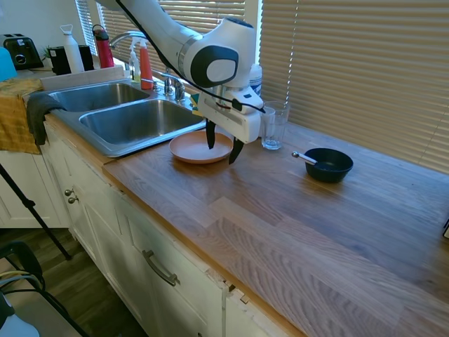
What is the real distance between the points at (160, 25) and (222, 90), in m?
0.181
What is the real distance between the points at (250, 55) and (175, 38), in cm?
15.8
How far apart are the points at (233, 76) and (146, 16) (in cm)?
19.8
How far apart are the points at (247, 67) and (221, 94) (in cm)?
8.2
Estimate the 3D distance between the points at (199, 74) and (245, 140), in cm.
19.9
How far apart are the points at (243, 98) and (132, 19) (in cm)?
26.7
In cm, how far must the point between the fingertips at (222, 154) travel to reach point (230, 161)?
4.8
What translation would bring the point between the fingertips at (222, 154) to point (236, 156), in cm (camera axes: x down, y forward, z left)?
0.8, -3.7, -4.0
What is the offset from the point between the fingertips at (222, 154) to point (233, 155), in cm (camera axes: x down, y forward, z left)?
0.5, -5.5, -3.2
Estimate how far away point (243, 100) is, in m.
0.617
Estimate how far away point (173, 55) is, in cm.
56.1
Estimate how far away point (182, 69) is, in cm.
55.2
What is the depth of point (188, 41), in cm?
53.6
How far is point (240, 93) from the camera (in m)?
0.626
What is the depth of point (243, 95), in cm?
62.6
